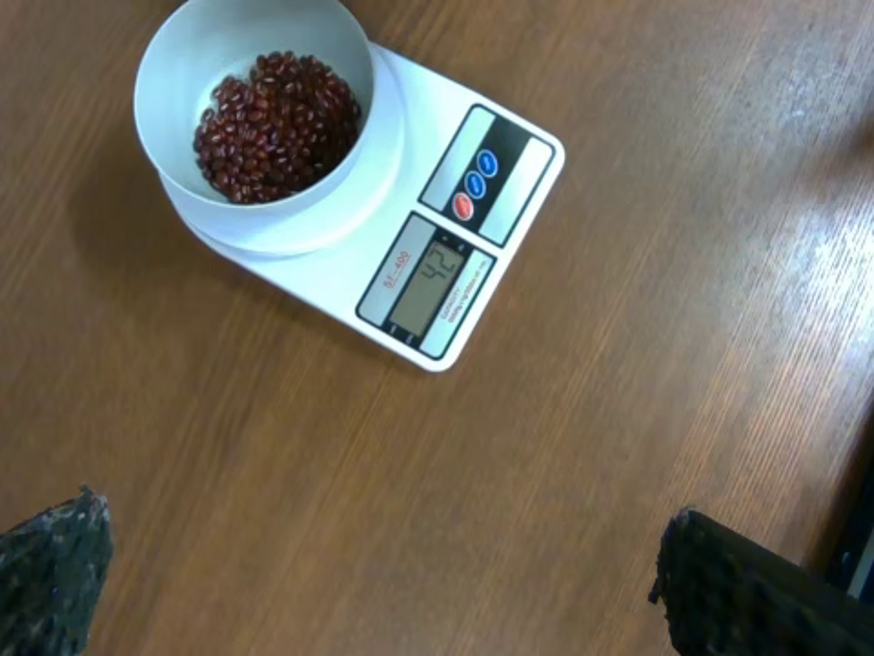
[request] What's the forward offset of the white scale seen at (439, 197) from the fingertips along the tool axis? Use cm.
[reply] ~26.5 centimetres.
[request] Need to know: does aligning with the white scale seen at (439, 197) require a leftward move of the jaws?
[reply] No.
